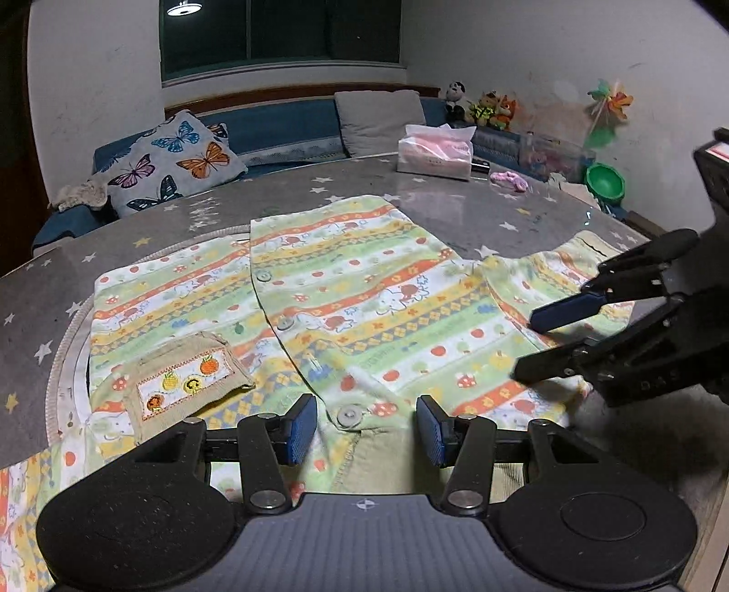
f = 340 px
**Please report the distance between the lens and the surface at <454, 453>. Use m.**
It's roughly 0.096 meters from the lens.

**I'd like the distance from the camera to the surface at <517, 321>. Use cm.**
The depth is 23.1 centimeters.

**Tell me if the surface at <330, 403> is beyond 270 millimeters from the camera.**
No

